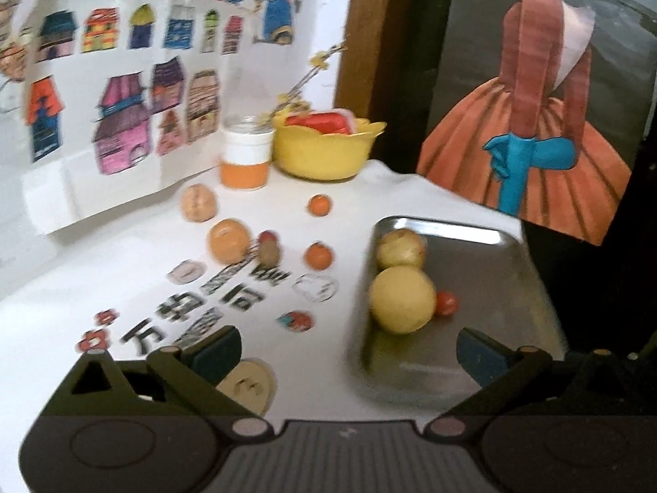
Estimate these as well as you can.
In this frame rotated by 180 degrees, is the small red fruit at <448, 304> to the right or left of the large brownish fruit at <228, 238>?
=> Left.
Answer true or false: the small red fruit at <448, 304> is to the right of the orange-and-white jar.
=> True.
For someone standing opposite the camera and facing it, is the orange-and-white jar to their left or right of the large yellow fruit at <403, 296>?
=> Right.
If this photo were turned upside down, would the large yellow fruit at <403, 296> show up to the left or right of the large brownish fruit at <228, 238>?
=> Left.
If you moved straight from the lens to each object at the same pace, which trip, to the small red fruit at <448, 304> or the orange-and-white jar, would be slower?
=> The orange-and-white jar.
